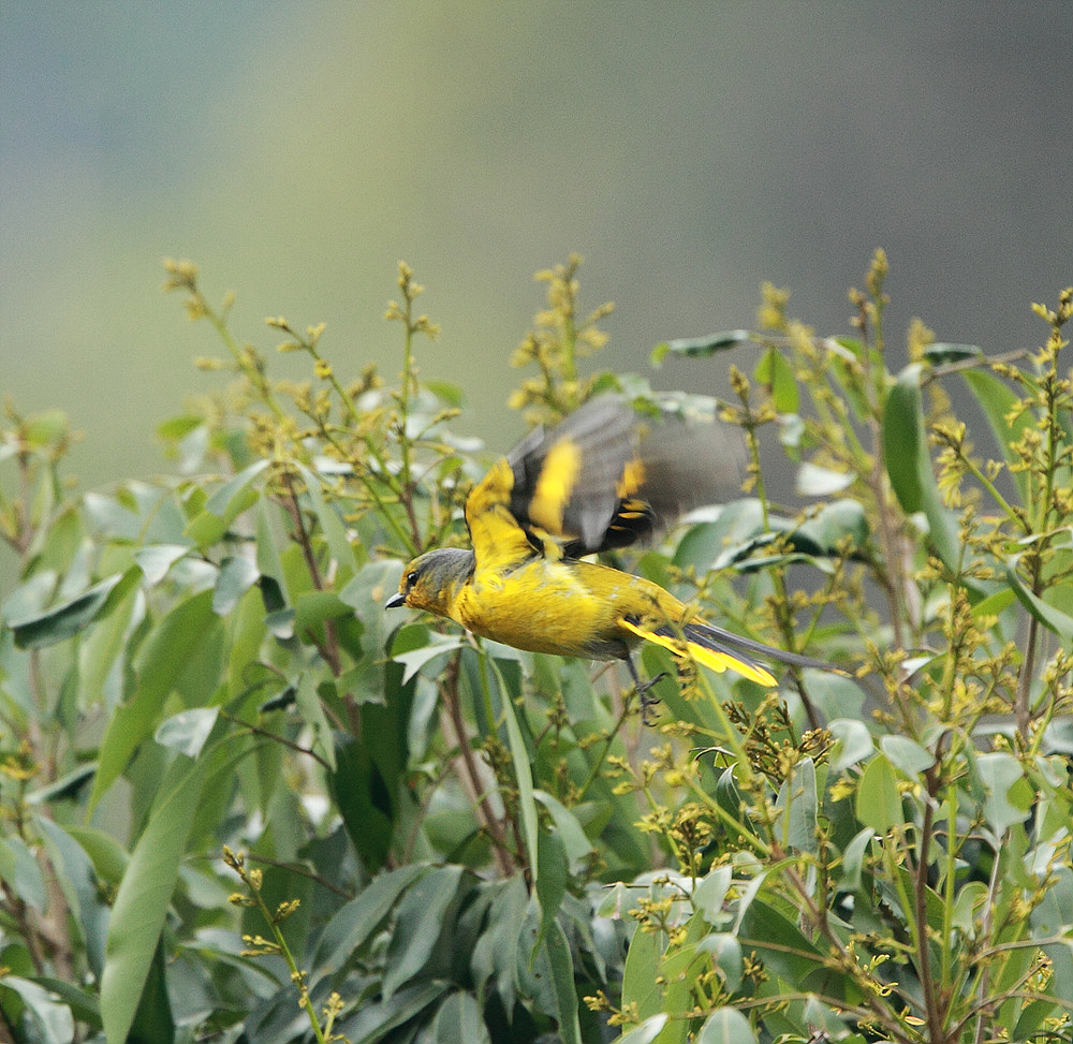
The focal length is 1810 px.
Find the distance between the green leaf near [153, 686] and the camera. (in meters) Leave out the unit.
0.737

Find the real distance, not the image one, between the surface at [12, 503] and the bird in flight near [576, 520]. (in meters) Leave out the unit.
0.401

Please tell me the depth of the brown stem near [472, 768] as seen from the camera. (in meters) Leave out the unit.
0.713

